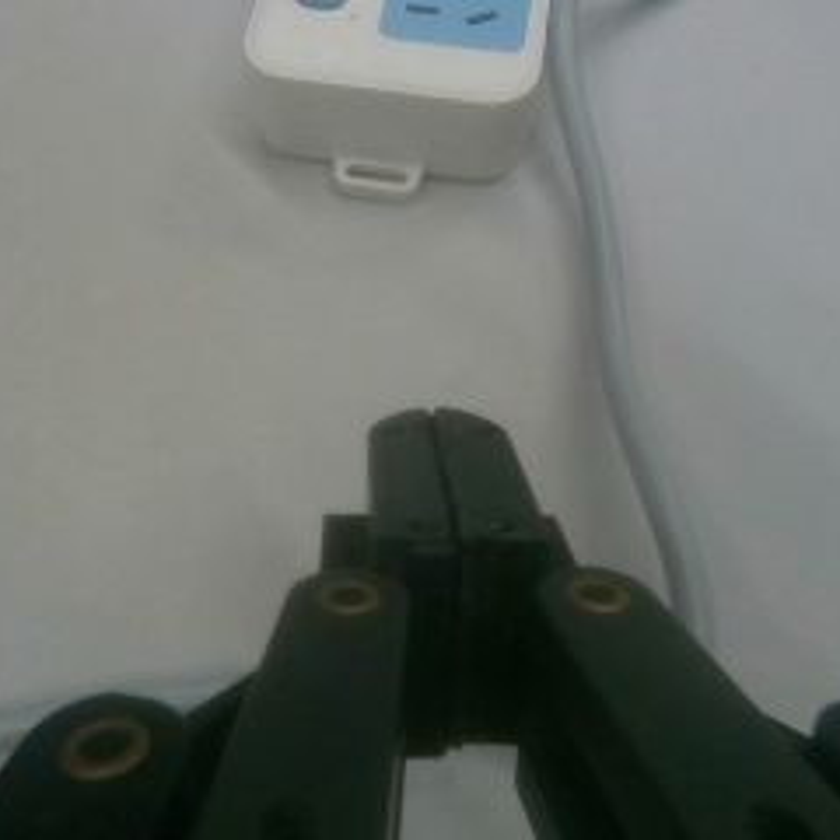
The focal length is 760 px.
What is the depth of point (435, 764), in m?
0.147
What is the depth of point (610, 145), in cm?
20.2
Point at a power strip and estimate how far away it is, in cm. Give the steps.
Location: (404, 82)
Edges: (253, 96), (540, 96)
Apparent size = 540 − 253 = 287 px
True size ≈ 6.8 cm
Depth = focal length × true size ÷ apparent size = 760 × 6.8 ÷ 287 = 18.0 cm
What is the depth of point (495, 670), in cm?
8.1
